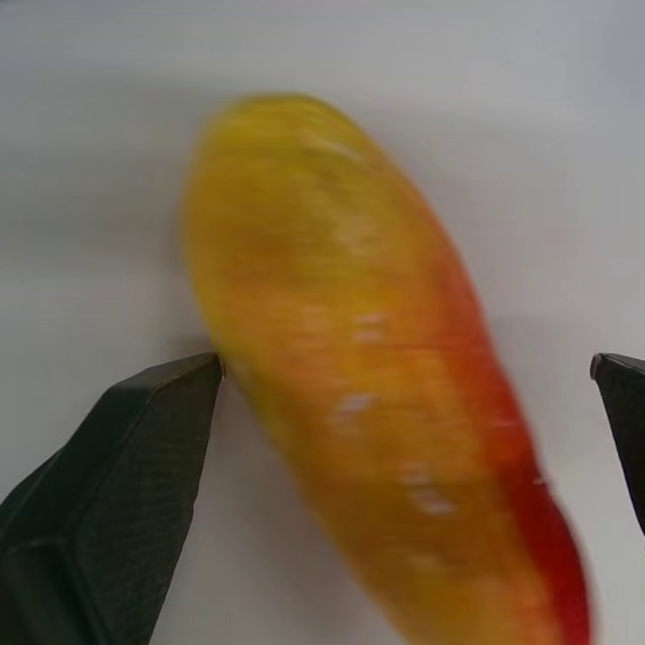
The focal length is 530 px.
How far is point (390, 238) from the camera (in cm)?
8.8
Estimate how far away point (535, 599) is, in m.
0.08
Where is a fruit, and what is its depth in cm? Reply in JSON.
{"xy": [370, 405], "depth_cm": 8.1}
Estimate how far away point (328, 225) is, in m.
0.09
